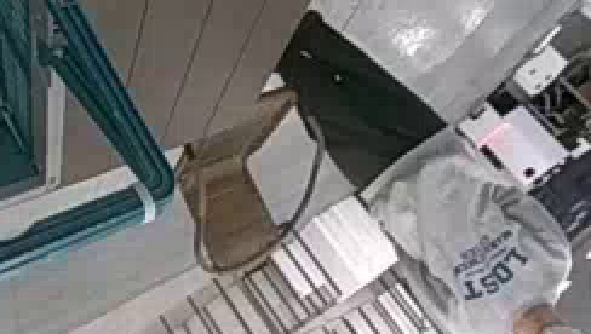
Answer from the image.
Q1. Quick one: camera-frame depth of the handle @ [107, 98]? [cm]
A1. 22.6 centimeters.

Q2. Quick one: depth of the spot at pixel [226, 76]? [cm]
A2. 70.7 centimeters.

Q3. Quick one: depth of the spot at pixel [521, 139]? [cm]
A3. 543.4 centimeters.

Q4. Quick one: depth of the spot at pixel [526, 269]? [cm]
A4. 165.1 centimeters.

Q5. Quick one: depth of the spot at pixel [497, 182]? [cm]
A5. 174.7 centimeters.

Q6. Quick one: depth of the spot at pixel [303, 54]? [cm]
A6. 198.3 centimeters.

